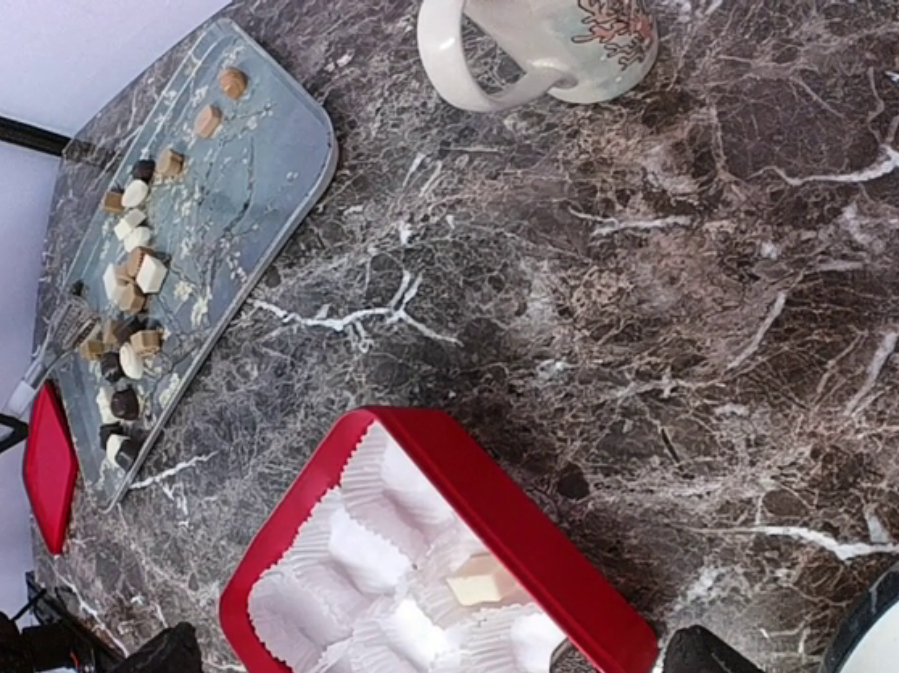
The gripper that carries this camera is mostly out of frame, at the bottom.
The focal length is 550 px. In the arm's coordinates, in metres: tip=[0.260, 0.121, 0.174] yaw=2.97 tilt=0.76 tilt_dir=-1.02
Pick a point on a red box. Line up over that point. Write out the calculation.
Red box: at (530, 546)
Where the gripper would land: (629, 530)
Error right in the image ≈ -0.033 m
Error up in the image ≈ -0.003 m
Image right, in the arm's axes = (cos(yaw), sin(yaw)) = (cos(2.97), sin(2.97)) = (-0.985, 0.171)
Image up, in the arm's axes = (-sin(yaw), cos(yaw)) = (-0.171, -0.985)
Move = error right × image right + error up × image up = -0.033 × (-0.985, 0.171) + (-0.003) × (-0.171, -0.985) = (0.033, -0.003) m
New position = tip + move = (0.260, 0.121) + (0.033, -0.003) = (0.293, 0.118) m
Distance to move = √(0.033² + (-0.003)²) = 0.033 m
Lined up to begin with (within 0.02 m)? 0.033 ≥ 0.02, so no
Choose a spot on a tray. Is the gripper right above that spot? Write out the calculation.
Tray: at (223, 218)
Where the gripper would land: (629, 530)
Error right in the image ≈ -0.296 m
Error up in the image ≈ 0.216 m
Image right, in the arm's axes = (cos(yaw), sin(yaw)) = (cos(2.97), sin(2.97)) = (-0.985, 0.171)
Image up, in the arm's axes = (-sin(yaw), cos(yaw)) = (-0.171, -0.985)
Move = error right × image right + error up × image up = -0.296 × (-0.985, 0.171) + 0.216 × (-0.171, -0.985) = (0.255, -0.263) m
New position = tip + move = (0.260, 0.121) + (0.255, -0.263) = (0.515, -0.142) m
Distance to move = √(0.255² + (-0.263)²) = 0.366 m
Lined up (within 0.02 m)? 0.366 ≥ 0.02, so no
